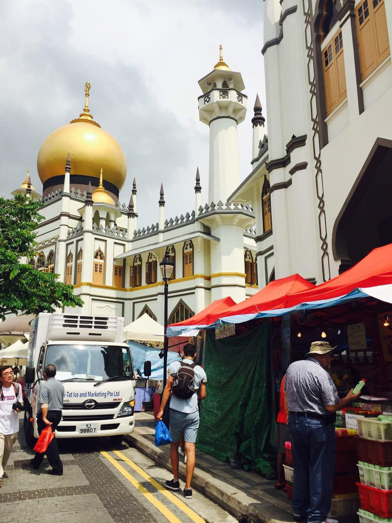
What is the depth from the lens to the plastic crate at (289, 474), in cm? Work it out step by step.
Edges: (288, 465), (287, 482)
Physical span across the line of sight: about 19.3 cm
Span in pixels = sqrt((288 - 287)^2 + (482 - 465)^2) = 17 px
Focal length: about 430 px
Distance = focal length * physical span / span in pixels = 430 * 19.3 / 17 = 488.2 cm
